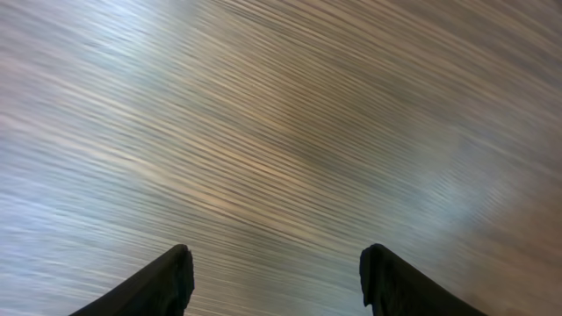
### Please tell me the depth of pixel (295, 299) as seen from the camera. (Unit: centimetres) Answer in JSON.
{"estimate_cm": 18.2}

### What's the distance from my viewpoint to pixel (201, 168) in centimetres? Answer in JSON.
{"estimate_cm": 15.4}

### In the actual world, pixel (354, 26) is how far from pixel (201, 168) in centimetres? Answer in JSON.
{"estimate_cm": 11.0}

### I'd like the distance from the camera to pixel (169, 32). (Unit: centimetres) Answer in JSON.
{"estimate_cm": 13.6}

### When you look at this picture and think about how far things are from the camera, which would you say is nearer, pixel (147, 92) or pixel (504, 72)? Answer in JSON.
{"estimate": "pixel (147, 92)"}

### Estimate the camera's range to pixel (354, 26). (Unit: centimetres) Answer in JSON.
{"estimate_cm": 14.7}

